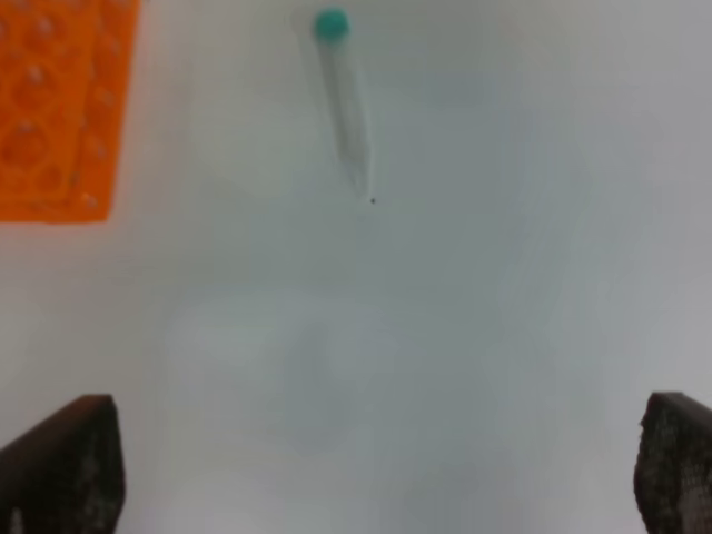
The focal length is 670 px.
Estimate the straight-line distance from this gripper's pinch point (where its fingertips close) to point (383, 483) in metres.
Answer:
0.251

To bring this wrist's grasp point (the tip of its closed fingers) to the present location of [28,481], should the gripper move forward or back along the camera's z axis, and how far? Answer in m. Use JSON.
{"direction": "back", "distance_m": 0.031}

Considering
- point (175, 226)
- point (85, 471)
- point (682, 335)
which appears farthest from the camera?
point (175, 226)

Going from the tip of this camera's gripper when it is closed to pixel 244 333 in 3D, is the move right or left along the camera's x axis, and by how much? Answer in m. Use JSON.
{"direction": "left", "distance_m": 0.067}

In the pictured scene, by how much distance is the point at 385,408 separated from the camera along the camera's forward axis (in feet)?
1.196

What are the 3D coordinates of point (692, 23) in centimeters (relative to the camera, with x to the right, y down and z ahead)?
(19.8, -14.5, 39.6)

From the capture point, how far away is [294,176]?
403 mm

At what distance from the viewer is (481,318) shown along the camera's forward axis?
369mm

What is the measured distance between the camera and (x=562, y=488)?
1.133 feet

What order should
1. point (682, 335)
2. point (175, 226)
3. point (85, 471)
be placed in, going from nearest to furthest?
point (85, 471) < point (682, 335) < point (175, 226)

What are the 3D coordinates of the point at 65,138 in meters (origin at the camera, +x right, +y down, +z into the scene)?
(-0.158, -0.073, 0.370)

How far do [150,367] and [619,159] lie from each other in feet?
0.954

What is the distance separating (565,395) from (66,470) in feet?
0.986

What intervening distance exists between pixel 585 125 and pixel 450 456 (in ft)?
0.663

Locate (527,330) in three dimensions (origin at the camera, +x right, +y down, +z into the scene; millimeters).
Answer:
(94, 32, 365)

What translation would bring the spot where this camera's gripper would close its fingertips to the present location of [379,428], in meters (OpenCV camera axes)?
(0.010, 0.054, 0.243)

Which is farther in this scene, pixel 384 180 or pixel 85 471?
pixel 384 180

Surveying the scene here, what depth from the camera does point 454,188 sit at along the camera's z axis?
15.29 inches

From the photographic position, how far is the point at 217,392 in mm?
378

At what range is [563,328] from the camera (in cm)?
36.2

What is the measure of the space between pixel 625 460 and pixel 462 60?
243 millimetres

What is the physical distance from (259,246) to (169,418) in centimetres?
11.0

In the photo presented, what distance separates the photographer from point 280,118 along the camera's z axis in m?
0.413

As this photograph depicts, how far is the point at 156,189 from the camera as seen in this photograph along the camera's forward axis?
1.352 feet

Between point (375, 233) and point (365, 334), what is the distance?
0.195 feet

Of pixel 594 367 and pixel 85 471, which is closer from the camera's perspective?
pixel 85 471
